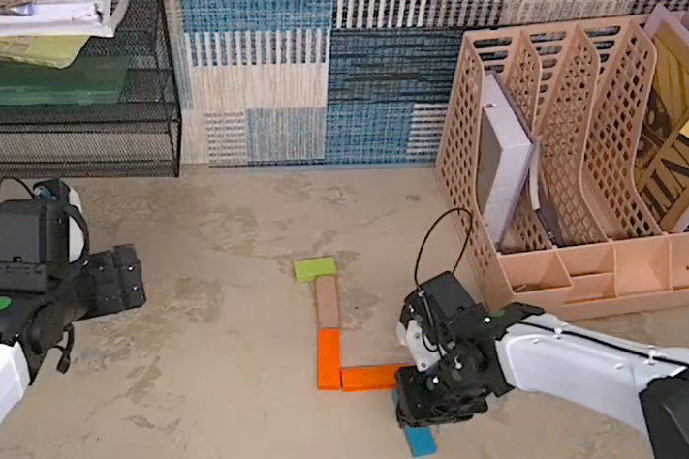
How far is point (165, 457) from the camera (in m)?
0.923
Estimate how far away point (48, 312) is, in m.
0.605
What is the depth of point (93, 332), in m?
1.038
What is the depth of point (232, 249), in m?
1.131
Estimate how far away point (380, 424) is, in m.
0.939
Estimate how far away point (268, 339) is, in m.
1.023
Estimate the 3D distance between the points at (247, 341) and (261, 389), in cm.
7.7
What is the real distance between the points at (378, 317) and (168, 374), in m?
0.306
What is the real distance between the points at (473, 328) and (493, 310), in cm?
3.9
